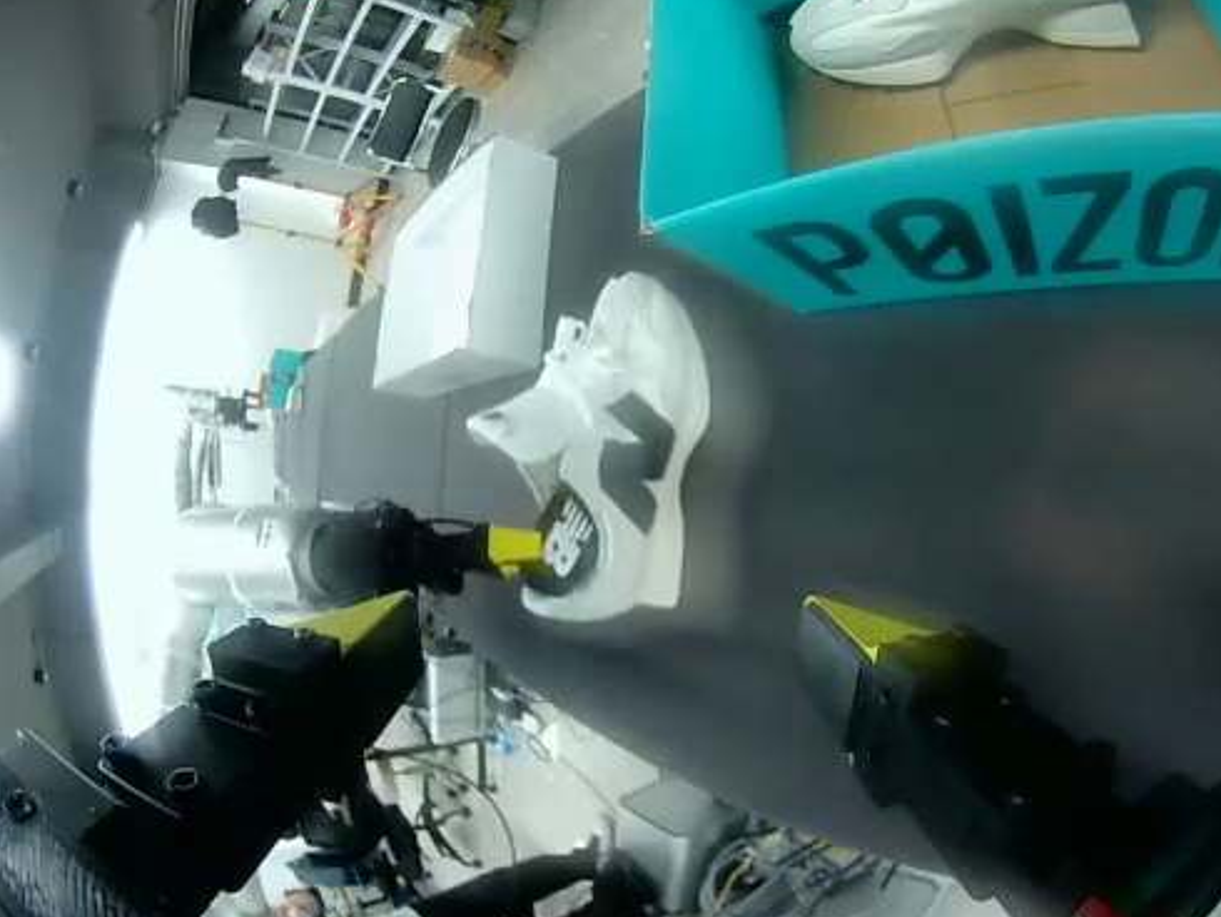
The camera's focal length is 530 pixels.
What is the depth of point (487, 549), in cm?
37.2
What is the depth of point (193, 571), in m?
0.350
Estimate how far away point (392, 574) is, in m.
0.360
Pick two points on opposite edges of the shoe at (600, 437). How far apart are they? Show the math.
True span ≈ 24.4 cm
Endpoints: (563, 320), (653, 603)
Span in pixels = √((653 − 563)² + (603 − 320)²) = 297 px
